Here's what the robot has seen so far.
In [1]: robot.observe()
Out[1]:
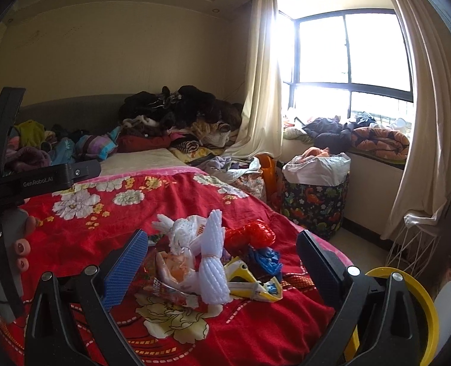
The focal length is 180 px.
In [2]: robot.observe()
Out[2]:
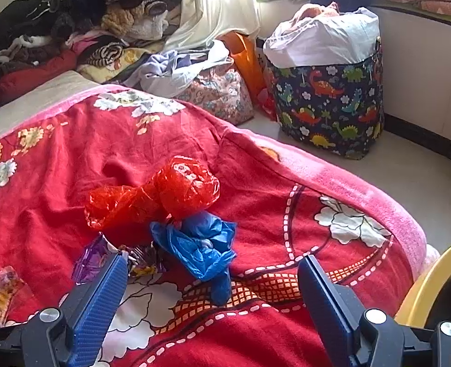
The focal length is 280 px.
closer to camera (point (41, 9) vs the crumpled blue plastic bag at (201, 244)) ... The crumpled blue plastic bag at (201, 244).
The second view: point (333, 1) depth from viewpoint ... 104.7 cm.
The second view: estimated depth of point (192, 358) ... 16.2 cm.
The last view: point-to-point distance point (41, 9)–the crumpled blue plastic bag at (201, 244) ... 182.5 cm.
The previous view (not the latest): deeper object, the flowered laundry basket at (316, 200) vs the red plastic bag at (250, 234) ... The flowered laundry basket.
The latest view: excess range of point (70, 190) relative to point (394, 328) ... 25.7 cm.
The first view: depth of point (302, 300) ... 22.5 cm.
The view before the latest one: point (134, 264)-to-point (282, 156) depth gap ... 172.3 cm.
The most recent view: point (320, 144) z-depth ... 117.0 cm.
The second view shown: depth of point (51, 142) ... 44.2 cm.
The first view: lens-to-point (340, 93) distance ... 173.4 cm.
